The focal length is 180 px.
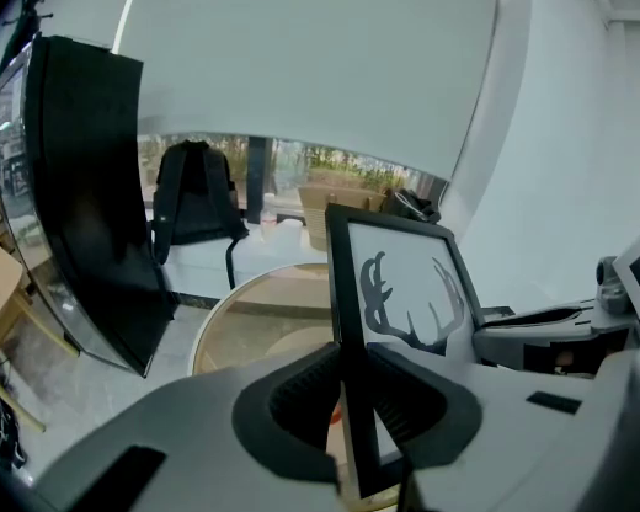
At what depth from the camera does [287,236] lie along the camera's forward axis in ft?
2.346

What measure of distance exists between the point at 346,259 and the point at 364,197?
584 millimetres

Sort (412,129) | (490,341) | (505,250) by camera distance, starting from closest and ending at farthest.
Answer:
(490,341), (412,129), (505,250)

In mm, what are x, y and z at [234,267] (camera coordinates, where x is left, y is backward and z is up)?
(335, -712, -46)

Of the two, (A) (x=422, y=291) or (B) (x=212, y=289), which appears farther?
(B) (x=212, y=289)

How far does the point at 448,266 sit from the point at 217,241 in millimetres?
763

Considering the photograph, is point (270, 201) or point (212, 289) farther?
point (212, 289)

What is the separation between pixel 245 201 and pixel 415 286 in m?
0.893

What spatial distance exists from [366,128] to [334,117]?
12.8cm

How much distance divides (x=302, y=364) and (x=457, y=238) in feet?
2.977

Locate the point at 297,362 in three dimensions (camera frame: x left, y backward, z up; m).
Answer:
(0.012, -0.083, -0.051)

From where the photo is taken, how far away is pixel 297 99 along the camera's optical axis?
0.550 m

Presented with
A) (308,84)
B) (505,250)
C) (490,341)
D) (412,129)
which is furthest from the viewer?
(505,250)

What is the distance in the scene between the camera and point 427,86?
19.67 inches

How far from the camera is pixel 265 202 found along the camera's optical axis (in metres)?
0.685

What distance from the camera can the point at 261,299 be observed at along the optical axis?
50.5cm

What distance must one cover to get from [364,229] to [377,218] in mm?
17

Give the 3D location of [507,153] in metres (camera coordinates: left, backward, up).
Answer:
(-0.724, -0.451, 0.417)

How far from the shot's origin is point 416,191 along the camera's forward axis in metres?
0.973

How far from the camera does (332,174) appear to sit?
1.011 meters

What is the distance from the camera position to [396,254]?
0.474ft

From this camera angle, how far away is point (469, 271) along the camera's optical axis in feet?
2.583

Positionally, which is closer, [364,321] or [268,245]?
[364,321]
